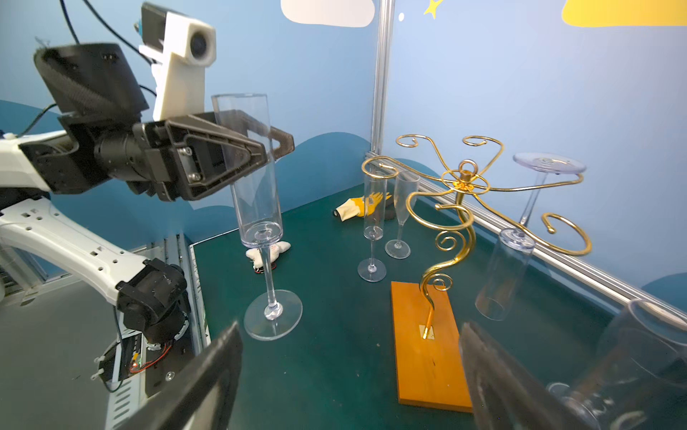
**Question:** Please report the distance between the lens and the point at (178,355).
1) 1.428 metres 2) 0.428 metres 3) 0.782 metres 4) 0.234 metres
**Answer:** 2)

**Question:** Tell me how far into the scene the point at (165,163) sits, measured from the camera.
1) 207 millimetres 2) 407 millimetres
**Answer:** 1)

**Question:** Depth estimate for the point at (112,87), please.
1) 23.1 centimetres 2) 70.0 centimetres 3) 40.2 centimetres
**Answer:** 1)

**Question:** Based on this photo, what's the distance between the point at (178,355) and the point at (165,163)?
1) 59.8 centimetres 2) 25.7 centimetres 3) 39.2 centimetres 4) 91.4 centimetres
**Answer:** 3)

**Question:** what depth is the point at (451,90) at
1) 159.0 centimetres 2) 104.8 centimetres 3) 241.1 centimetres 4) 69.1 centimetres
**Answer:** 4)

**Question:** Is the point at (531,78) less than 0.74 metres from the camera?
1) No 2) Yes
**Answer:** 2)

